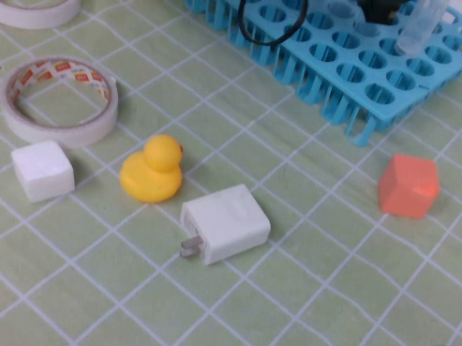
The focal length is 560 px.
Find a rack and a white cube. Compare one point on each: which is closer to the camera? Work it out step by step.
Rack: pixel (380, 87), depth ≈ 50.8 cm
White cube: pixel (42, 169), depth ≈ 41.4 cm
Comparison: 41.4 < 50.8
Closer: white cube
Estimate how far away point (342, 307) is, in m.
0.428
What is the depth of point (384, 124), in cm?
50.1
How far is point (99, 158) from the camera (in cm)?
46.3
